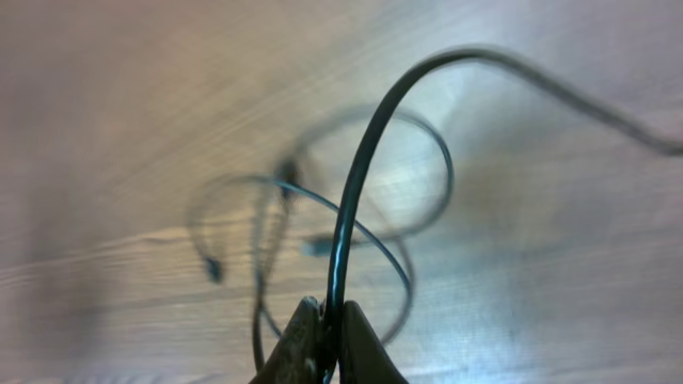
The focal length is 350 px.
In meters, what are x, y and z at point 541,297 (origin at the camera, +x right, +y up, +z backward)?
(0.146, -0.076, -0.246)

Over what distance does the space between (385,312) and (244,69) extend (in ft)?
0.78

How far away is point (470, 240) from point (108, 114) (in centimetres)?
37.3

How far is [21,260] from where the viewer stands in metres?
0.45

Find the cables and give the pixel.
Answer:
(344, 213)

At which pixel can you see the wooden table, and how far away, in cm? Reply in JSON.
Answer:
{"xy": [96, 127], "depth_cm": 36.8}

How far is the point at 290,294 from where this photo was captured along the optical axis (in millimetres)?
318

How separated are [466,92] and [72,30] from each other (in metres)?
0.40

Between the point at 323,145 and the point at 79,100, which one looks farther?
the point at 79,100

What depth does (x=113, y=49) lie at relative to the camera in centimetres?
34.4

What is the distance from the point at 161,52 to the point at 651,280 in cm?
42.7

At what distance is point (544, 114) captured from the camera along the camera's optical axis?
0.746ft

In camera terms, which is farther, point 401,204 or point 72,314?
point 72,314

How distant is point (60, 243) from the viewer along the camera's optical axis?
1.375 feet

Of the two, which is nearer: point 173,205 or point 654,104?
point 654,104

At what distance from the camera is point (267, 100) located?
29.5 cm

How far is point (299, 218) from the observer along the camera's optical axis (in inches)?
11.89

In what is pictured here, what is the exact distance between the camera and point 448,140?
0.25 meters

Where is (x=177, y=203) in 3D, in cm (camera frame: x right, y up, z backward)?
(-16.1, -1.3, -34.6)
